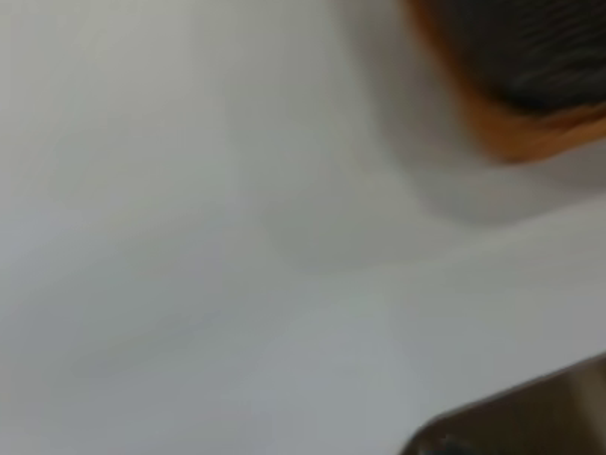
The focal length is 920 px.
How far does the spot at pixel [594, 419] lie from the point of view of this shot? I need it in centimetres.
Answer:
130.0 cm
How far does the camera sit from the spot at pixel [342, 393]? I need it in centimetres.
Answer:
48.8 cm
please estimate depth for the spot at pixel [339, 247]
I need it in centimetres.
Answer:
52.3 cm
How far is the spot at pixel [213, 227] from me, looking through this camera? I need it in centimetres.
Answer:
52.5 cm
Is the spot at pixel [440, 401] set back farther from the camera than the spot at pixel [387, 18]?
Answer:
no
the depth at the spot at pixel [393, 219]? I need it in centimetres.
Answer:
53.0 cm
